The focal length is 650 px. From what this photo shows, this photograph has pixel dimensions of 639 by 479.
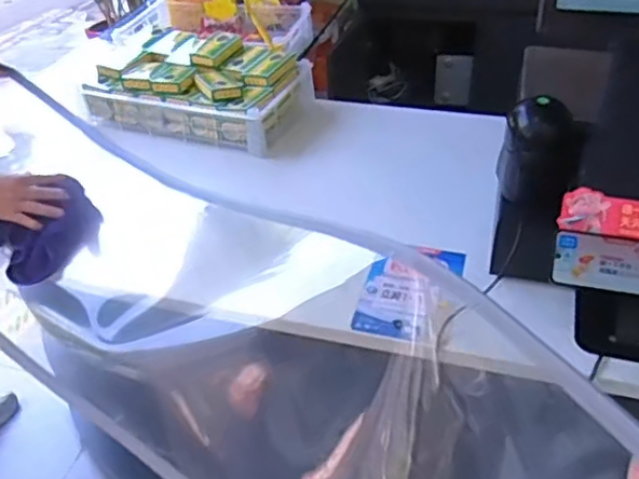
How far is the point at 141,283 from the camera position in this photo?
1213 mm

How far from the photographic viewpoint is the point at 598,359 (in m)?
0.87

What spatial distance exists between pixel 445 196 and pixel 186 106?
0.59 metres

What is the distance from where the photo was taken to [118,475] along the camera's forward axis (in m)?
1.66

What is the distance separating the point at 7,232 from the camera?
3.681 ft

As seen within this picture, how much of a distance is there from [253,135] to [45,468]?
1207 millimetres

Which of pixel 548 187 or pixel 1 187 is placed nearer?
pixel 548 187

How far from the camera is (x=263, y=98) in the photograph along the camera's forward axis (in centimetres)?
138.9

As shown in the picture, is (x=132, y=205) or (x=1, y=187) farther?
(x=132, y=205)

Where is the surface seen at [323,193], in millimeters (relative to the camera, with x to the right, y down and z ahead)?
(8, -94, 1335)

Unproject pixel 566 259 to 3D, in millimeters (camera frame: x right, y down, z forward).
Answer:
(316, 26, 839)

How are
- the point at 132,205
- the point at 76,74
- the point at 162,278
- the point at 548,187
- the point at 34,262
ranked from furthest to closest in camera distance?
the point at 76,74, the point at 132,205, the point at 162,278, the point at 34,262, the point at 548,187

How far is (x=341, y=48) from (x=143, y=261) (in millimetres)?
1513

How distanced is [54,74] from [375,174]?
82.4 cm

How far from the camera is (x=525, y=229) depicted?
960mm

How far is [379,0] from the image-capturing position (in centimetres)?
243.7

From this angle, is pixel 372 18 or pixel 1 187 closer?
pixel 1 187

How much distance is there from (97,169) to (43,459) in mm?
956

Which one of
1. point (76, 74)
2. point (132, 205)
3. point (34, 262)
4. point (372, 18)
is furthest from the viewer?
point (372, 18)

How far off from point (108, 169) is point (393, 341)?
0.81 meters

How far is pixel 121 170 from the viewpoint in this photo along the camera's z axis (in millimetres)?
1414

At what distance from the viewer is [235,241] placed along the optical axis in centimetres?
116.7

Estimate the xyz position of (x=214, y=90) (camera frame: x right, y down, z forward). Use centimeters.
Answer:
(-21.5, -30.6, 133.8)
